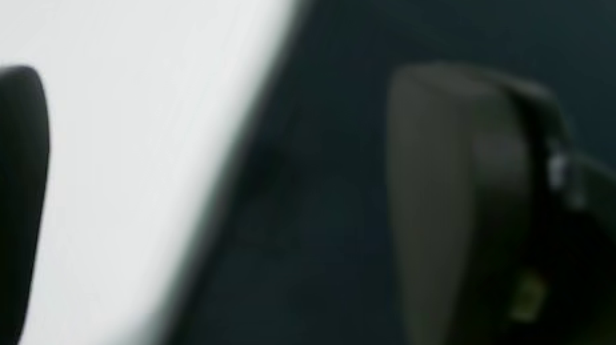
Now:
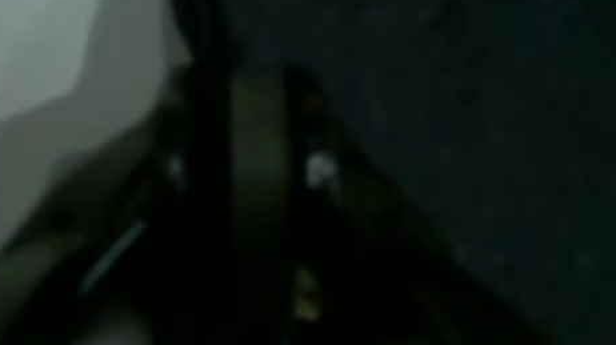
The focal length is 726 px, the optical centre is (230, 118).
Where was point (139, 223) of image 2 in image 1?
on the gripper
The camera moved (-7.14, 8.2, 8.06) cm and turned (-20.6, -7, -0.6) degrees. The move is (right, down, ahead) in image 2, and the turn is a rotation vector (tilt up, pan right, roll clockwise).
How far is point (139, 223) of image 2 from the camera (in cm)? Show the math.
Match in image 1: it moves with the camera, so can't triangulate
Depth ≈ 8.6 cm
